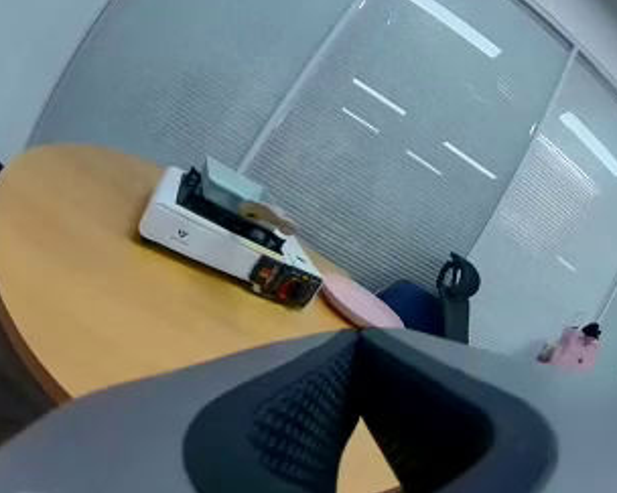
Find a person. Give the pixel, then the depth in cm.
I can't find the person in this picture.
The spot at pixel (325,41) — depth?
116.2 cm
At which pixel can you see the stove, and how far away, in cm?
(208,234), 49.8 cm
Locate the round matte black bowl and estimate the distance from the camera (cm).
I don't see any round matte black bowl in this image.
